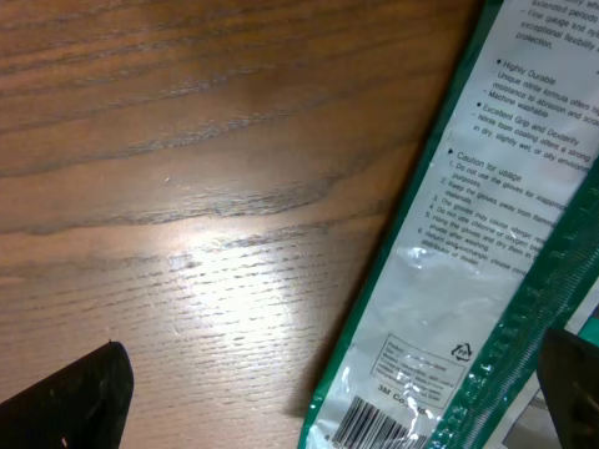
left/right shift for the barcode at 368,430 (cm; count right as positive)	2
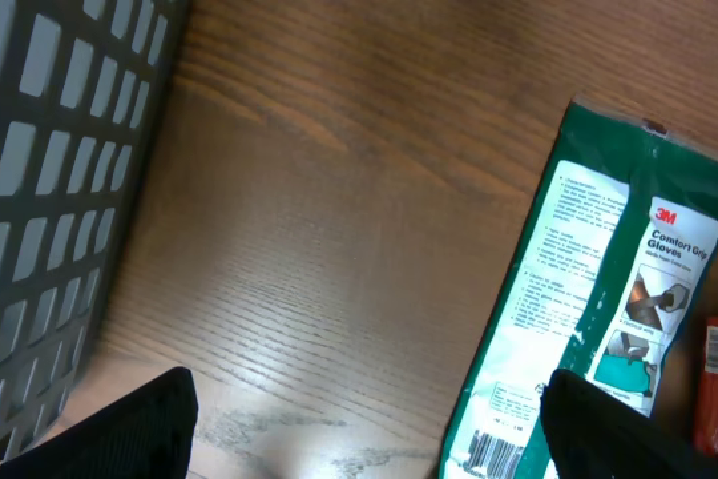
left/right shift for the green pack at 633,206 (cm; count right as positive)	18
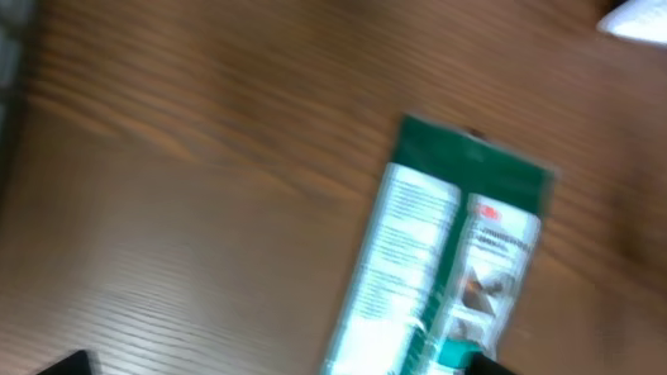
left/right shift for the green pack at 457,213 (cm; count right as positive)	14
